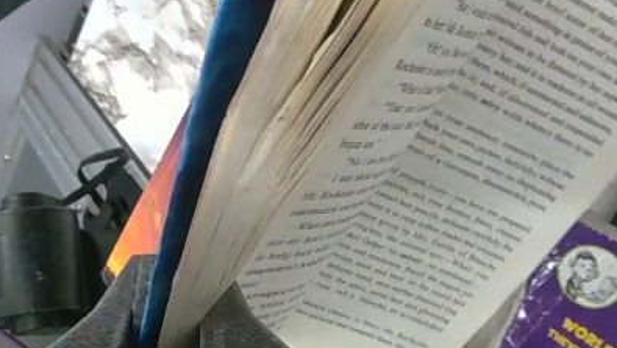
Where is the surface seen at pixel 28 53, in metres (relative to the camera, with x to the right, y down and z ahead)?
(-0.283, -0.122, 0.655)

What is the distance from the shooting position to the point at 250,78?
84mm

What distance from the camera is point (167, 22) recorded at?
0.517m

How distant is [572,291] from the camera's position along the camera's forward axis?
0.892 ft

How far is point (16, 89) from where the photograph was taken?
0.667 m

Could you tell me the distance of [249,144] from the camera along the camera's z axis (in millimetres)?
89

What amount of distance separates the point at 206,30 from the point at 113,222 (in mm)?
168

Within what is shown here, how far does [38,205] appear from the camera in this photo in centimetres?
41.9

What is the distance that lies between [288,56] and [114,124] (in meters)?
0.501

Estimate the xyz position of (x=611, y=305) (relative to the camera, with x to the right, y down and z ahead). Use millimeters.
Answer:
(109, 48, 263)

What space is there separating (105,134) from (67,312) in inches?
7.98

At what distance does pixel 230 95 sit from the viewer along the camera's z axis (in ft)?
0.277

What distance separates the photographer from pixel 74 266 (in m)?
0.410

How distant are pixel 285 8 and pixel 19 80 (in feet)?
2.157

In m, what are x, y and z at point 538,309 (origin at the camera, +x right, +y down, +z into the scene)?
(0.089, 0.053, 0.280)

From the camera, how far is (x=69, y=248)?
1.349 feet
